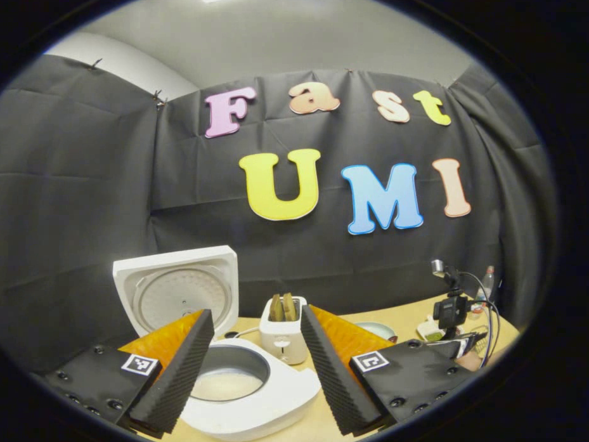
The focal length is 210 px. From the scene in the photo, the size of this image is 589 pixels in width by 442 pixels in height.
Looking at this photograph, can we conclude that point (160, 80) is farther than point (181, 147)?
Yes

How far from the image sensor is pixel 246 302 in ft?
2.86

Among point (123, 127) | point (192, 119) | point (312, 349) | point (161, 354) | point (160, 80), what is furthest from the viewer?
point (160, 80)

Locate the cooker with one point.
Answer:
(252, 398)

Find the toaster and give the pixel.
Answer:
[284,337]

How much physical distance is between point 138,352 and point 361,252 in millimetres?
867

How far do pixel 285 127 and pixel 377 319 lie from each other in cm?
104.5

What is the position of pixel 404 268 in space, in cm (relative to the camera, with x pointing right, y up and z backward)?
(51.9, -23.9, -81.8)

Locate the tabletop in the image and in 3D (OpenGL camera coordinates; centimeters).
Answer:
[404, 318], at (47.5, -43.6, -65.1)

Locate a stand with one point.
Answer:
(451, 306)

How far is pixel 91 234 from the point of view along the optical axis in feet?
1.64

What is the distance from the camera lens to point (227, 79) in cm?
209.2

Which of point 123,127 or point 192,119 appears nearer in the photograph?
point 123,127

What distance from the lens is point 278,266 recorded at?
868mm

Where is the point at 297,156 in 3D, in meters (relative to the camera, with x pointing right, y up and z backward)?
(0.020, 0.324, -0.860)

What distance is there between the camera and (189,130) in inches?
35.82

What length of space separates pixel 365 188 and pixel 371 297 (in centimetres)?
55.1

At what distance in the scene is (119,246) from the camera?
642 mm

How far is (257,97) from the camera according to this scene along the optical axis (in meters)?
0.90

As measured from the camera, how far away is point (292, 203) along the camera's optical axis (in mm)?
863

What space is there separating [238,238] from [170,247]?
38.2cm
